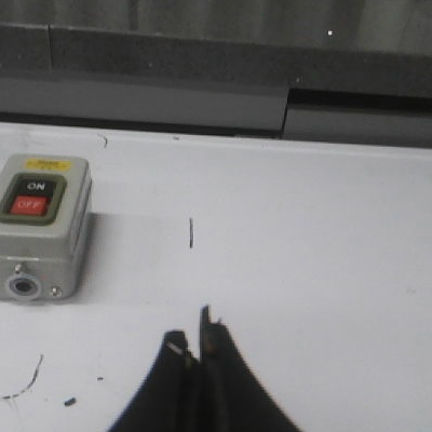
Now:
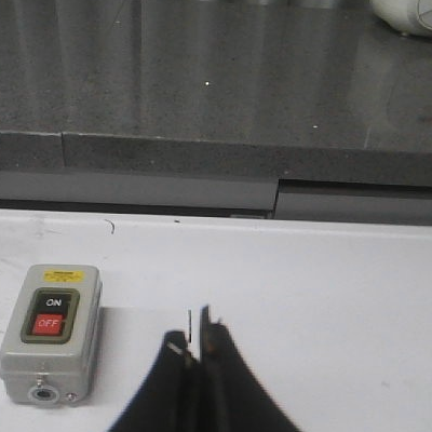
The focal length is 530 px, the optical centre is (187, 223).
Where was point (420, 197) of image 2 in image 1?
out of view
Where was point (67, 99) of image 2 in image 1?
[56, 2]
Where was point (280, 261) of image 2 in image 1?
[290, 177]
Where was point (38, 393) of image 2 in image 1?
[17, 285]
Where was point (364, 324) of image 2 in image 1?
[385, 235]
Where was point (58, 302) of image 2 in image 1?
[42, 187]
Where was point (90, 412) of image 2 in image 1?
[77, 310]
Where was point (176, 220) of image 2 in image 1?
[175, 137]
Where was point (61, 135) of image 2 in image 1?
[48, 29]
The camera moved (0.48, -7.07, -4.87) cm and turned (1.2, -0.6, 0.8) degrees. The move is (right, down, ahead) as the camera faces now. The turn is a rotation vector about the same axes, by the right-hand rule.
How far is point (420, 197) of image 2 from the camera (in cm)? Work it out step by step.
In image 1: out of view, so can't triangulate
Estimated depth ≈ 58.0 cm
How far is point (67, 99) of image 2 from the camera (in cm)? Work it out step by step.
In image 1: (56, 2)
Lens distortion: small
Corrected for the turn = (56, 2) rotated by (-1.2, 0.6, -0.8) degrees = (60, 17)
Parallax in y = 17 − 99 = -82 px
Pixels from centre = 17 − 223 = -206 px
Depth = (focal length × move down − pixels from centre × move ahead) / parallax = (530 × (-7.07) − (-206) × (-4.87)) / (-82) = (-3747.1 − 1003.22) / (-82) = -4750.32 / (-82) = 57.9 cm
